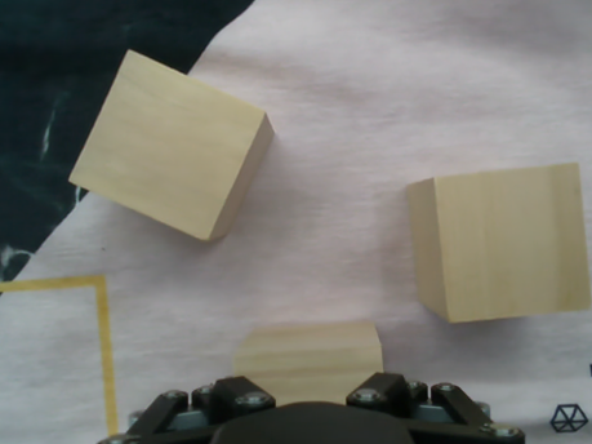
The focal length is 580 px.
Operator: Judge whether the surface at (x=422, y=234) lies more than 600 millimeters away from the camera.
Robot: No.
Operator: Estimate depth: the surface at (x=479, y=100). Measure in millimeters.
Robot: Approx. 289 millimeters.
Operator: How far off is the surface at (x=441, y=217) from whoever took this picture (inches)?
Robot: Approx. 9.3 inches.
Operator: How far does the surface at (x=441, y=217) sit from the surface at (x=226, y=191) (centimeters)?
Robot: Approx. 8.8 centimeters.
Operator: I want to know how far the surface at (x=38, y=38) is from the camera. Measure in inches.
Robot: Approx. 11.6 inches.
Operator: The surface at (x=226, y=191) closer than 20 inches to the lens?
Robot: Yes.
